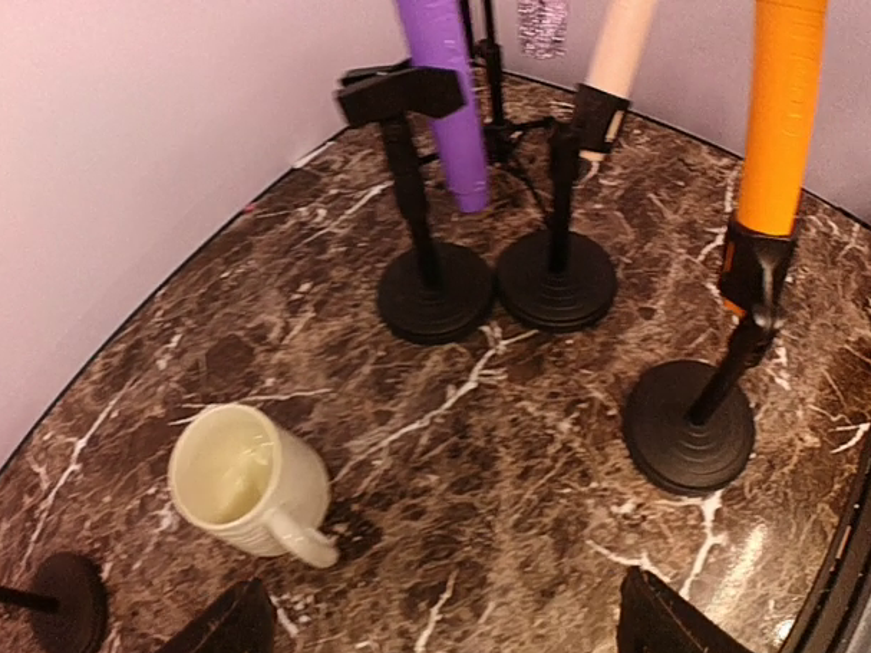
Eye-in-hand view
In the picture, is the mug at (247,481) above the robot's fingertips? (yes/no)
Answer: Yes.
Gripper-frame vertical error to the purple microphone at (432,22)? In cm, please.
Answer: The gripper should go 15.4cm up.
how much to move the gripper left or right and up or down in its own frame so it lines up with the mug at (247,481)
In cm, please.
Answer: The gripper should go 15.0cm left and 15.4cm down.
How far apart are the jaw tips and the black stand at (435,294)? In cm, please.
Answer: Distance is 35.4cm.
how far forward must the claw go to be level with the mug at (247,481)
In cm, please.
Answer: 22.1cm or so.
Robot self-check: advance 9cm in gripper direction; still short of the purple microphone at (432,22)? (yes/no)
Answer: Yes.
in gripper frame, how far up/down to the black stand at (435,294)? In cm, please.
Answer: Move the gripper 4.7cm down.
